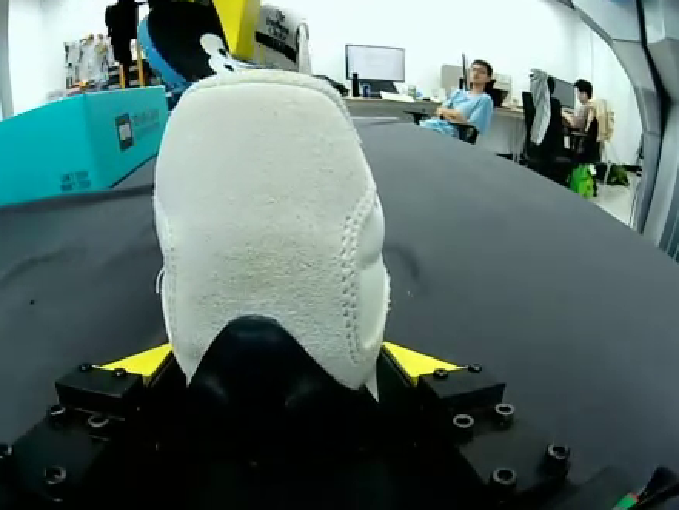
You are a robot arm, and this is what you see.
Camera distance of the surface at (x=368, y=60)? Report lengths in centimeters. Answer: 274.5 cm
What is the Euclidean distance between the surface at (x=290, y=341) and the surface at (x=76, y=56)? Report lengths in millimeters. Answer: 3935 mm
